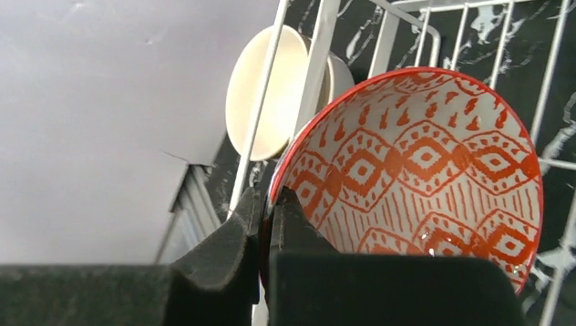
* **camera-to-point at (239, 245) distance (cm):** 9.0
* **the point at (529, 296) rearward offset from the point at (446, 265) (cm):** 19.2
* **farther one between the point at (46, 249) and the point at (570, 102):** point at (46, 249)
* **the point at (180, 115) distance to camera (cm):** 54.9
